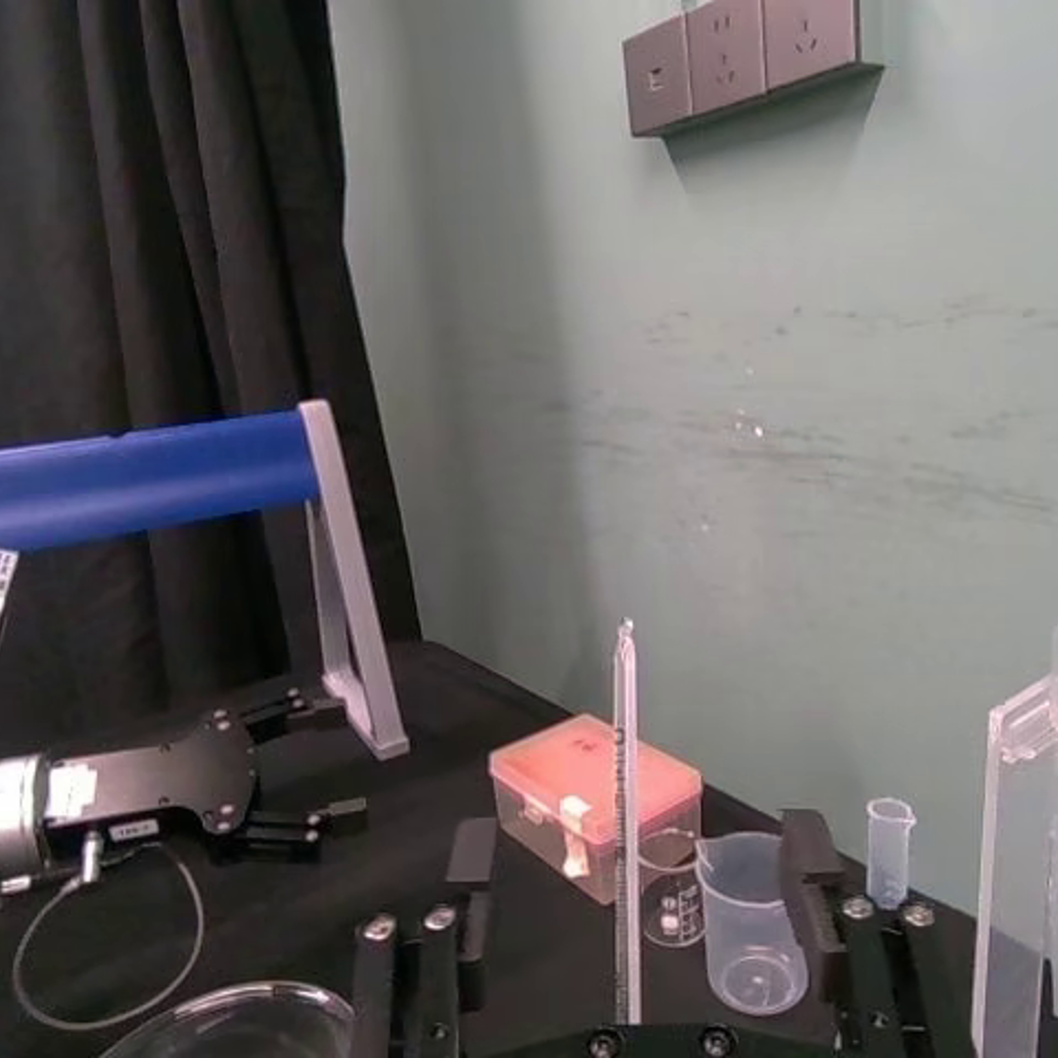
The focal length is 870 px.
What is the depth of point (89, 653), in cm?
115.0
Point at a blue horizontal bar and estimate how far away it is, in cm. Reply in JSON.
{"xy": [60, 494], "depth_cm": 58.4}
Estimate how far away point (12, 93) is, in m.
1.050
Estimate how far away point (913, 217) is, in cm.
67.6
